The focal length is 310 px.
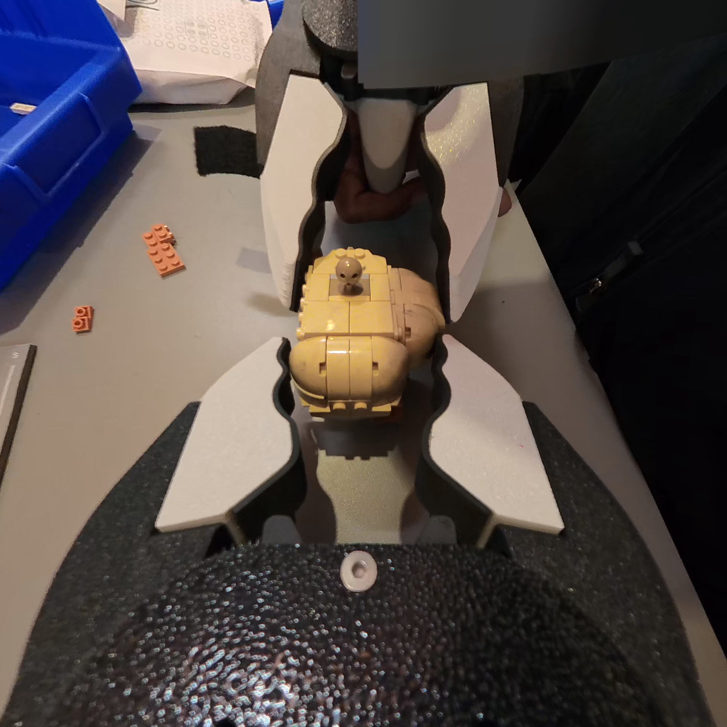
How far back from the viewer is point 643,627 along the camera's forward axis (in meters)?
0.047

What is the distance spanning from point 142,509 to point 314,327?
70 mm

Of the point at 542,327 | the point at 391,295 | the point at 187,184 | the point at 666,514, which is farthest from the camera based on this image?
the point at 187,184

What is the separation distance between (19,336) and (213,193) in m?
0.157

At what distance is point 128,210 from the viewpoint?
0.223 meters

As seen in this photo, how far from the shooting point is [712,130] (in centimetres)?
14.0

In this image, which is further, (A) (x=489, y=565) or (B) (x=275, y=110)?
(B) (x=275, y=110)

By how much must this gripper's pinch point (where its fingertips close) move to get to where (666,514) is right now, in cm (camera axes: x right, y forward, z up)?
(16.2, 1.9, -9.1)

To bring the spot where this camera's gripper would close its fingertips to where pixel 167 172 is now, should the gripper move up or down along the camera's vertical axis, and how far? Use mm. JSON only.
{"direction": "up", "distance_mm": 142}

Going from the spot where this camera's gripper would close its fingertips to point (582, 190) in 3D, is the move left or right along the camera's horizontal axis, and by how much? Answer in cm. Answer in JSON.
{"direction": "right", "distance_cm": 15.4}

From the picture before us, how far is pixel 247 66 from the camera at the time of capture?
0.282 m

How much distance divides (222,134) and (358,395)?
0.154m

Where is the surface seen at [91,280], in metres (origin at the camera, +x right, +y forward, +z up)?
(-0.174, 0.195, 0.053)

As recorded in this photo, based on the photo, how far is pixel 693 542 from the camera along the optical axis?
0.499 ft

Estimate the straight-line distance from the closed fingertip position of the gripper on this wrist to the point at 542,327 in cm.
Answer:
14.1

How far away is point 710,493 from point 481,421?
14.9 cm

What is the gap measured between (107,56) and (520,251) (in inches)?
13.12

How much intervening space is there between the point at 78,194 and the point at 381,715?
32.3 cm

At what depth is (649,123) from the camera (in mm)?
169

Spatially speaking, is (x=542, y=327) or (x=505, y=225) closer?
(x=542, y=327)

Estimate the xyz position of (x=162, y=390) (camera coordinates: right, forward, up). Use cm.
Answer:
(-11.0, 16.8, -1.5)

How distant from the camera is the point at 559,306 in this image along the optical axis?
0.218 metres

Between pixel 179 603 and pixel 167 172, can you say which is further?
pixel 167 172

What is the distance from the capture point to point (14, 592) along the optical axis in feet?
0.410

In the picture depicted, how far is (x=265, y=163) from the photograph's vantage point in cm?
12.4

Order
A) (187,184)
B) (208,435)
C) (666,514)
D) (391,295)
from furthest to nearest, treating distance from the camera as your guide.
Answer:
(187,184), (666,514), (391,295), (208,435)

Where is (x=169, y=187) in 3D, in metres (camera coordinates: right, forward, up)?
(-0.151, 0.238, 0.138)
